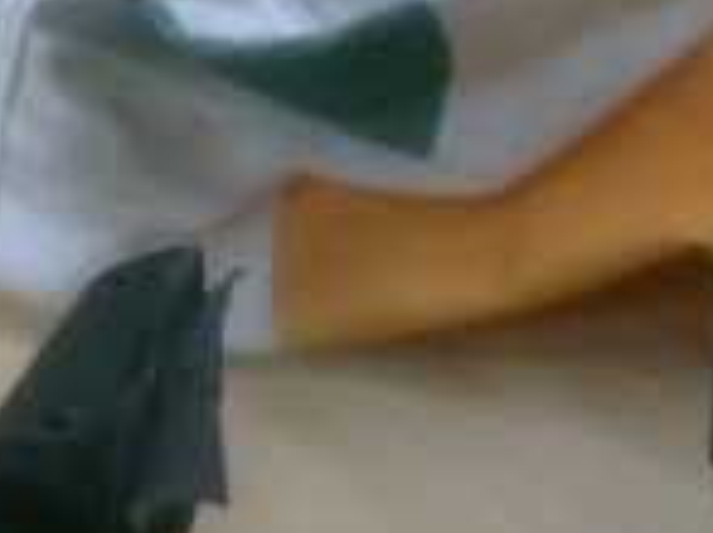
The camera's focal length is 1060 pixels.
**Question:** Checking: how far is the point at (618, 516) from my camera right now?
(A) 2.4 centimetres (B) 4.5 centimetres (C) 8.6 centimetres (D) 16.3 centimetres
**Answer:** (D)

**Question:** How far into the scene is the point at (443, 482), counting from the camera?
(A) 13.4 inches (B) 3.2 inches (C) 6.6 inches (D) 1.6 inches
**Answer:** (C)

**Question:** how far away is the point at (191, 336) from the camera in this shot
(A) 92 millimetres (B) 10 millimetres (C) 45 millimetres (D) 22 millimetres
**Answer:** (A)

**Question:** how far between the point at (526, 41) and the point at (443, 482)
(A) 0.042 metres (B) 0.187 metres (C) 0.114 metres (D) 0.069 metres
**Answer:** (D)

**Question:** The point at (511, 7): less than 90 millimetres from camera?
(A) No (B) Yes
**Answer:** (A)

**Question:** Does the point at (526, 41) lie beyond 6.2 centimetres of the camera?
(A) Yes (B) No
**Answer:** (A)

